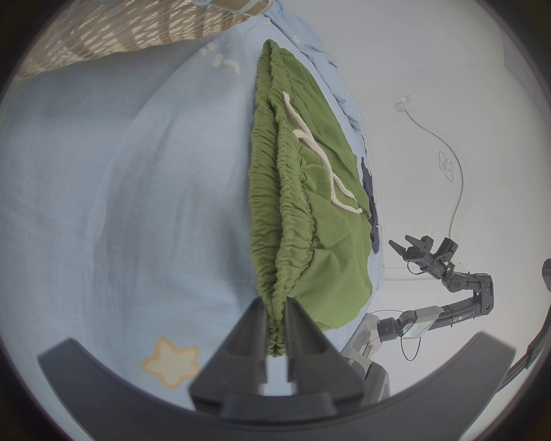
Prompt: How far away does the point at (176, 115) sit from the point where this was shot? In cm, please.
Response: 7.4 centimetres

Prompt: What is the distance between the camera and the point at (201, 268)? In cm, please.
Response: 8.1 centimetres

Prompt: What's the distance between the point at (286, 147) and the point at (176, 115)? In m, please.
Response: 0.082 metres

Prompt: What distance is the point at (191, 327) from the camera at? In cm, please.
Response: 6.8 centimetres

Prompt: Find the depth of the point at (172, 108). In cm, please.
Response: 7.1 centimetres

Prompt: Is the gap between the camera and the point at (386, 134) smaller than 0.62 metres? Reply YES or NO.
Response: NO

